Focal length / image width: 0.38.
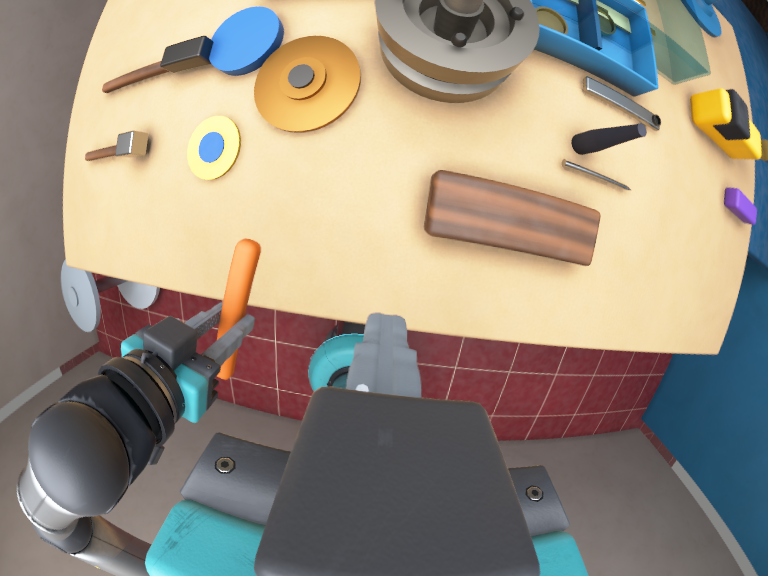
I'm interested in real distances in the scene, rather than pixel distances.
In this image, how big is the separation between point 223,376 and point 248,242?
16.9 centimetres

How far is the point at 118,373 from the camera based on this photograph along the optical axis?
13.3 centimetres

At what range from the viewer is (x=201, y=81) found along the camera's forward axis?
399mm

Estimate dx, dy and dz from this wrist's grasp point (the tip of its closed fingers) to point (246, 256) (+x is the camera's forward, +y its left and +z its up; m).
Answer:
(0.098, 0.136, 0.053)

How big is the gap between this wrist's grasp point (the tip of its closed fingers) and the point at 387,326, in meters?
0.02

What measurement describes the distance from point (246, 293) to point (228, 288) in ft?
0.07

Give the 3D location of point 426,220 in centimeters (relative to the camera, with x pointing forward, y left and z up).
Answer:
(43.3, -6.4, 10.2)

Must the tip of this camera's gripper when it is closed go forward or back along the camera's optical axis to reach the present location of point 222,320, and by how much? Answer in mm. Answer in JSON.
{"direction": "forward", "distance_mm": 119}

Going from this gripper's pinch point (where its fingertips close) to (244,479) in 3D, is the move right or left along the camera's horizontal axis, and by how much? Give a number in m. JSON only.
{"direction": "left", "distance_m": 0.029}

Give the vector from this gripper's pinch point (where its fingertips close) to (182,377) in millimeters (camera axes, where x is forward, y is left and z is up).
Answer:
(2, 145, -42)

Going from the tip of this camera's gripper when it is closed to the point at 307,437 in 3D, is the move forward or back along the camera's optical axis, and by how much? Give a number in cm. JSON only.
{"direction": "back", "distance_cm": 13.1}

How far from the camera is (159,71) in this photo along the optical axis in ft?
1.21

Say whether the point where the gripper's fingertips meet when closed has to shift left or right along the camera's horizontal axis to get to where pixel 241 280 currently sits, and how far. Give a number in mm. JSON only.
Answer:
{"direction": "left", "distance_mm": 145}

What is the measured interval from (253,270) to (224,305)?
5.2 cm

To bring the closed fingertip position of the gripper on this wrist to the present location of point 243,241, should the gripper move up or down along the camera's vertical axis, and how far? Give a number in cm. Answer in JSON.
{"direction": "up", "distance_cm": 6.9}

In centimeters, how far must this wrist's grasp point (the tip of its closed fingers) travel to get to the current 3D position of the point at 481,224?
30.2

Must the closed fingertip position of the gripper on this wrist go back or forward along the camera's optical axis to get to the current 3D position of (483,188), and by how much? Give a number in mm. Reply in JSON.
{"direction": "forward", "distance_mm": 225}

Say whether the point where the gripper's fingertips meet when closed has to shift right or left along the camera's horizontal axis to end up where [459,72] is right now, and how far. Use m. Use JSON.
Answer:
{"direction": "right", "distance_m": 0.094}

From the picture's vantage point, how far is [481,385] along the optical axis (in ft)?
4.60

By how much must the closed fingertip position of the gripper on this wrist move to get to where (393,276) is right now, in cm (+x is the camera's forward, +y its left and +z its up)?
(33.0, -1.5, 4.2)
